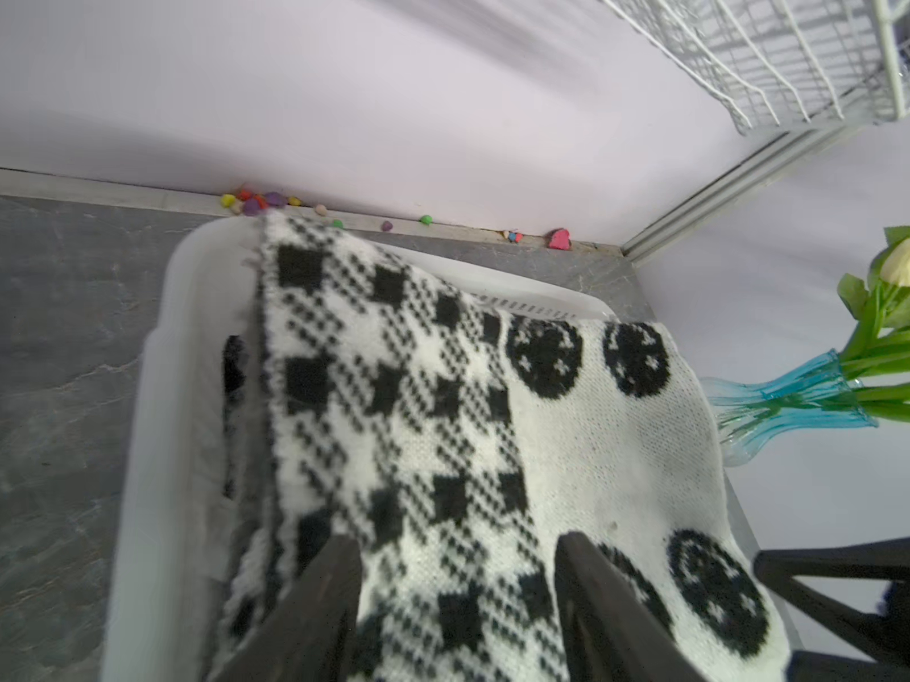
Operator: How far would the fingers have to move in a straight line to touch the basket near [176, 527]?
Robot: 10.4 cm from the fingertips.
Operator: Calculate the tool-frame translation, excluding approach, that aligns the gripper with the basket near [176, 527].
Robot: Shift 9.6 cm left and 2.8 cm down.
